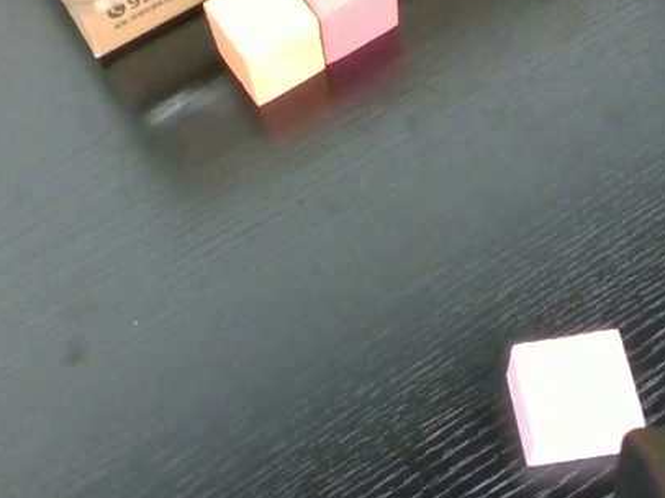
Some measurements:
1. i need the depth for the spot at pixel <336, 485>
36.0 cm
2. In this photo, does the spot at pixel <411, 269> lie less than 20 cm from the point the shot was taken from? Return a boolean.
False
3. Out of the spot at pixel <552, 7> and the pale pink cube located at <574, 398>, which is closer in? Not visible? Then just say N/A.
The pale pink cube located at <574, 398>
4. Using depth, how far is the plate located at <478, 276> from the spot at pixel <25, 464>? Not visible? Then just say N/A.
N/A
